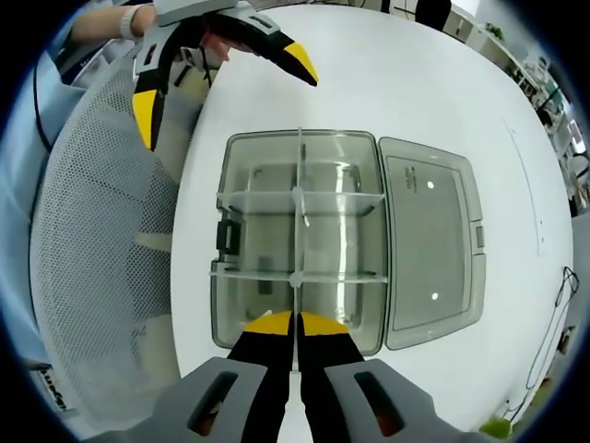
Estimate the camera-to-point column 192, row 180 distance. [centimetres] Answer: 18.8 centimetres
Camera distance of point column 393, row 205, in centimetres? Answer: 13.4 centimetres
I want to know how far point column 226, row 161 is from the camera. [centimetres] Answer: 13.7 centimetres
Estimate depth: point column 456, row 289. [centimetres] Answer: 12.1 centimetres
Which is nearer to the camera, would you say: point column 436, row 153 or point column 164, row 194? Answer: point column 436, row 153
